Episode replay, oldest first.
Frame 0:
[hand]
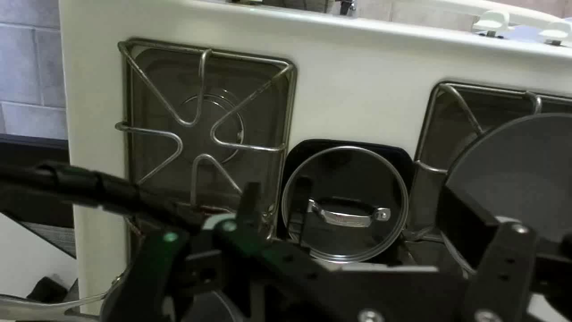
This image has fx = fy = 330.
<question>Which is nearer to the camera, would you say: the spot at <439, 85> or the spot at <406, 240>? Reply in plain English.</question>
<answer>Comparing the spot at <439, 85> with the spot at <406, 240>, the nearer to the camera is the spot at <439, 85>.</answer>
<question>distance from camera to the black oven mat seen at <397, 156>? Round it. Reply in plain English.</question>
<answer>The range from the camera to the black oven mat seen at <397, 156> is 43 centimeters.</answer>
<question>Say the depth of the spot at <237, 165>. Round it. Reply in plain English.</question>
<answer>The image puts the spot at <237, 165> at a depth of 46 centimeters.</answer>
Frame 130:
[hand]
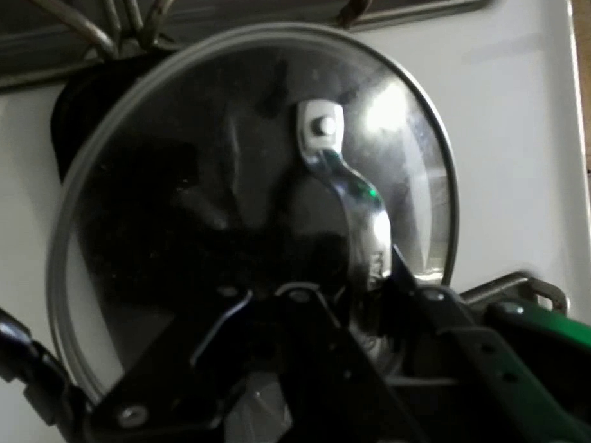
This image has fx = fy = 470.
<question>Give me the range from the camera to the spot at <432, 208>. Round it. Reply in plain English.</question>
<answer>The spot at <432, 208> has a depth from the camera of 21 centimeters.</answer>
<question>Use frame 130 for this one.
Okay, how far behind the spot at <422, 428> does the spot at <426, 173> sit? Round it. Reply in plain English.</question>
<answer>From the camera, the spot at <426, 173> is more distant than the spot at <422, 428> by 12 centimeters.</answer>
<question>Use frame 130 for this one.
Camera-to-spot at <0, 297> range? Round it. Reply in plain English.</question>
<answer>The camera sees the spot at <0, 297> at a depth of 21 centimeters.</answer>
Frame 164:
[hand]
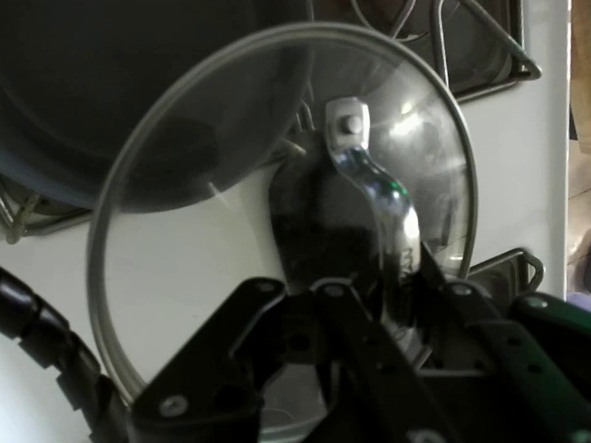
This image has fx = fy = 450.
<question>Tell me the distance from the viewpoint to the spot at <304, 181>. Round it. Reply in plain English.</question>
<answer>The spot at <304, 181> lies at roughly 17 centimeters from the camera.</answer>
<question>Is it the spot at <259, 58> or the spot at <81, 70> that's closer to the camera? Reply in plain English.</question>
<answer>Comparing the spot at <259, 58> with the spot at <81, 70>, the nearer to the camera is the spot at <259, 58>.</answer>
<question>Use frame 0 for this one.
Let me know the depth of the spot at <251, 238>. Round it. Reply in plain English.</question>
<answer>The range from the camera to the spot at <251, 238> is 11 centimeters.</answer>
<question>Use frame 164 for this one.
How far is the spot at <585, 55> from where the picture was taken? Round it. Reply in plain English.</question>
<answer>The camera is separated from the spot at <585, 55> by 58 centimeters.</answer>
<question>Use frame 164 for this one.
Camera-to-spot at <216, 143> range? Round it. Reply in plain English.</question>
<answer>The spot at <216, 143> has a depth from the camera of 16 centimeters.</answer>
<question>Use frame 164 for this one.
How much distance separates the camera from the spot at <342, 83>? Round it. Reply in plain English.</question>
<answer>The depth of the spot at <342, 83> is 17 centimeters.</answer>
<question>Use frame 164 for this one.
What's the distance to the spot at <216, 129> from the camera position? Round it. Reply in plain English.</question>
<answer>The spot at <216, 129> has a depth from the camera of 16 centimeters.</answer>
